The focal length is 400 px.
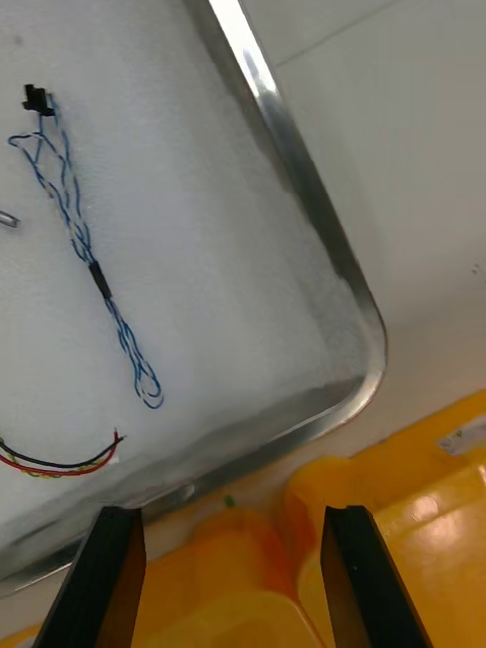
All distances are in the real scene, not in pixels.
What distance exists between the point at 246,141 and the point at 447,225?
0.12 metres

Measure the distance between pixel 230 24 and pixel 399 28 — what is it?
92 millimetres

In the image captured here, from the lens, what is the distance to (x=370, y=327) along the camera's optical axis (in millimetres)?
186

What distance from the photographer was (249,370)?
0.21 meters

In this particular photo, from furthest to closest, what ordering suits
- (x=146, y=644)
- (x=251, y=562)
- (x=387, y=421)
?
(x=387, y=421)
(x=251, y=562)
(x=146, y=644)

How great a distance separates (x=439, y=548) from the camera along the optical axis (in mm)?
213

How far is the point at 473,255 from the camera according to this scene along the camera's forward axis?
0.22 metres

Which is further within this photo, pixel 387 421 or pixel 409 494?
pixel 387 421

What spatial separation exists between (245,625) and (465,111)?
0.27m

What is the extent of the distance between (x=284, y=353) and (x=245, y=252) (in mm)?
56

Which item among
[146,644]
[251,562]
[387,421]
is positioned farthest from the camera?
[387,421]

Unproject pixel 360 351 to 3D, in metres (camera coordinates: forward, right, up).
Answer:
(0.193, 0.056, -0.013)

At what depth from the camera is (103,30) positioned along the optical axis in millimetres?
177

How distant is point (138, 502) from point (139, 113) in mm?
188

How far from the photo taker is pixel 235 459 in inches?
7.71

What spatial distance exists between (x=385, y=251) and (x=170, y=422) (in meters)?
0.15

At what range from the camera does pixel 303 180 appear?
172 mm

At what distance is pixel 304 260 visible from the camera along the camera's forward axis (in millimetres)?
201

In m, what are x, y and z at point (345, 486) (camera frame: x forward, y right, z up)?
(0.211, 0.054, -0.085)

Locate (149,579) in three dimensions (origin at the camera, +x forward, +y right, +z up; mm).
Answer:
(220, -52, -142)

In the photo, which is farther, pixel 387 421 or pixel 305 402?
pixel 387 421

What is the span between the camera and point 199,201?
19.5cm

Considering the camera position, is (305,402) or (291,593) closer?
(291,593)
